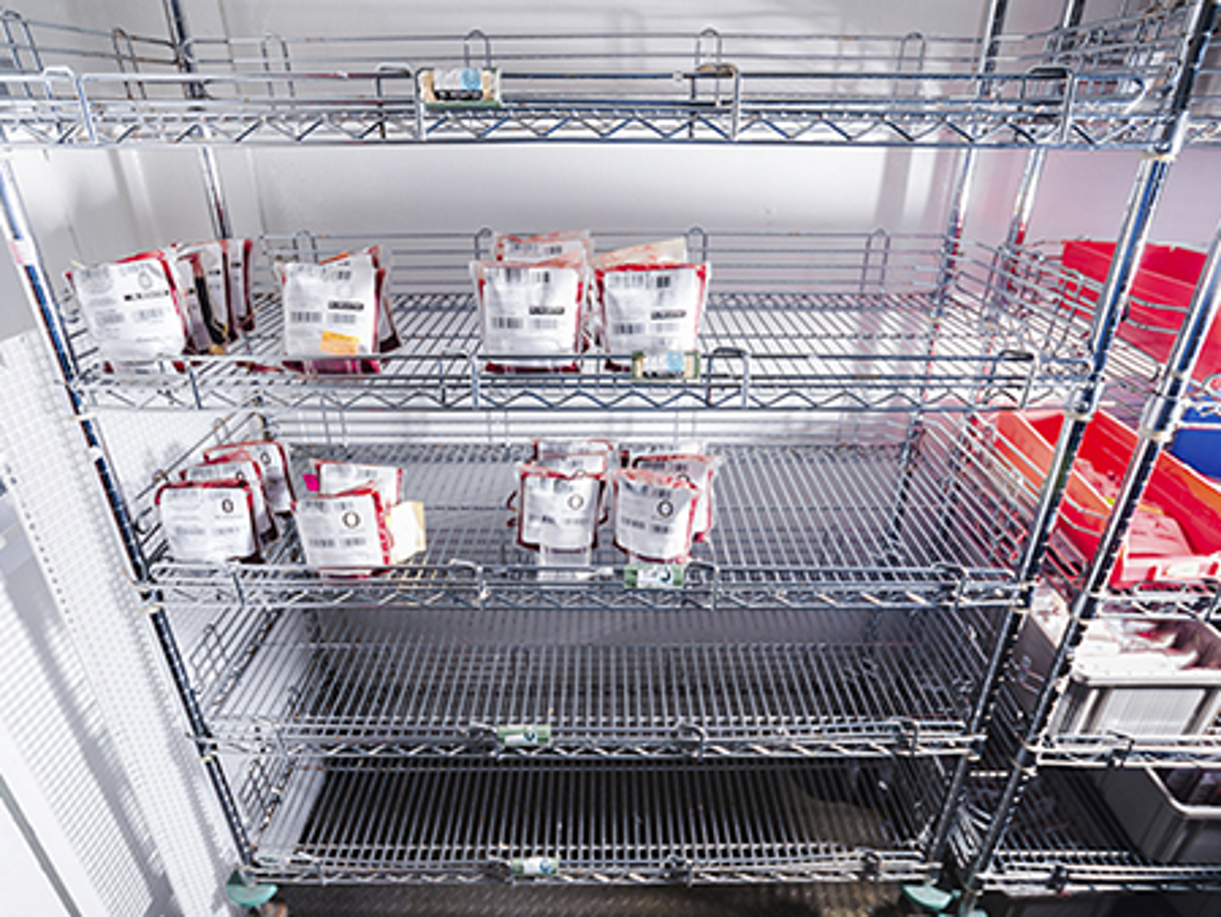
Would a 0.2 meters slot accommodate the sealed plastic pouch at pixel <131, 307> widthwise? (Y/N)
Y.
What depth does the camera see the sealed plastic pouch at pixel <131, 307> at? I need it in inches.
Around 40.4 inches.
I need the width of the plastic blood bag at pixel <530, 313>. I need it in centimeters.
Around 12.8 centimeters.
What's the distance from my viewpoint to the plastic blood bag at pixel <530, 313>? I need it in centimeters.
Around 104.4 centimeters.
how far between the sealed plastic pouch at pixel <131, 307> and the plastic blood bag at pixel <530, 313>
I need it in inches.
Around 18.0 inches.
